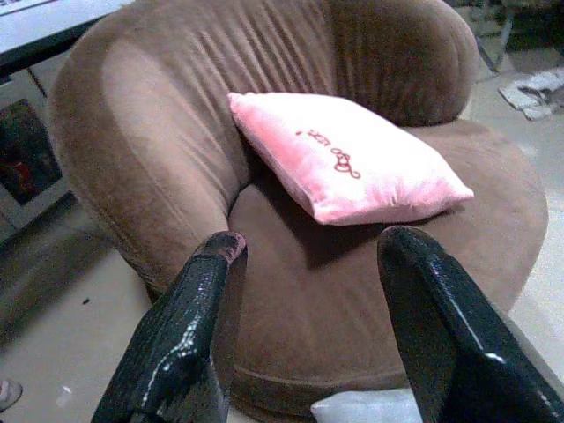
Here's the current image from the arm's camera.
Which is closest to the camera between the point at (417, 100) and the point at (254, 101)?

point at (254, 101)

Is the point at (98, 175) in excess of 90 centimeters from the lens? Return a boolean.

False

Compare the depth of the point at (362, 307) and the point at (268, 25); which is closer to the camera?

point at (362, 307)

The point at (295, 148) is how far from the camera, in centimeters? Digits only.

53.6

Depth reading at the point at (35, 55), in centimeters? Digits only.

58.6

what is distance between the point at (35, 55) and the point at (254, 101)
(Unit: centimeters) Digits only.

35.8

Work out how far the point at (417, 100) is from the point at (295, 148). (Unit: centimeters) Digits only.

41.8

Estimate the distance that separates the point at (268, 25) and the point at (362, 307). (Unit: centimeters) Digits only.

58.2

